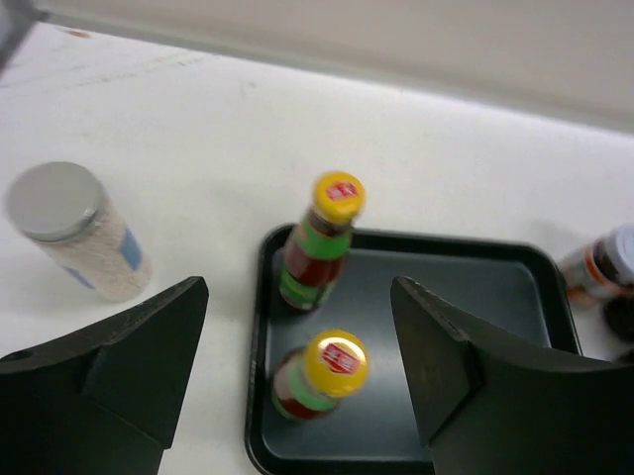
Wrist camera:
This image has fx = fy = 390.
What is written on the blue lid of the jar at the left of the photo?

The lid of the jar at the left is grey, not blue.

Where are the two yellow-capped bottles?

They are standing in the dark tray.

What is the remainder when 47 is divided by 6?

The remainder is 5.

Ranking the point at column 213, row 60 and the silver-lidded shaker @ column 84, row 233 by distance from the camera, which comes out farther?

point at column 213, row 60

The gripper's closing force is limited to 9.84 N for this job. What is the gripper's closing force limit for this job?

The closing force limit is 9.84 N.

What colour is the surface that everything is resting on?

Everything is resting on a white surface.

